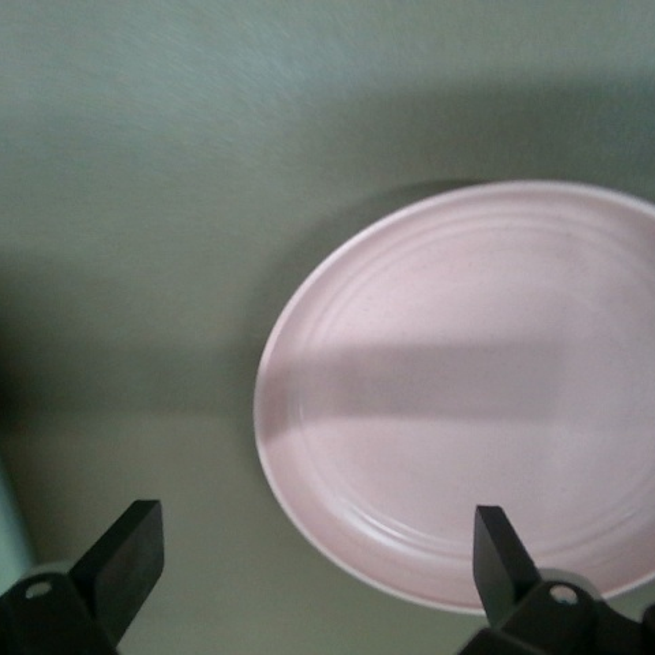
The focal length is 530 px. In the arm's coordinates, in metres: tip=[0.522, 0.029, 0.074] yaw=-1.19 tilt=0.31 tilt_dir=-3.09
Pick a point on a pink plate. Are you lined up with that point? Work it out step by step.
Pink plate: pixel (546, 351)
Spot straight below the gripper: (345, 410)
Gap right in the picture: about 0.083 m
Gap up in the picture: about 0.030 m
Picture right, in the arm's axes = (cos(yaw), sin(yaw)) = (cos(-1.19), sin(-1.19)) = (0.372, -0.928)
Picture up, in the arm's axes = (-sin(yaw), cos(yaw)) = (0.928, 0.372)
Move = gap right * picture right + gap up * picture up = 0.083 * (0.372, -0.928) + 0.030 * (0.928, 0.372) = (0.059, -0.066) m
Target = tip + move = (0.522, 0.029) + (0.059, -0.066) = (0.581, -0.037) m
Distance to move = sqrt(0.059^2 + (-0.066)^2) = 0.089 m
Lined up (within 0.02 m)? 0.089 >= 0.02, so no
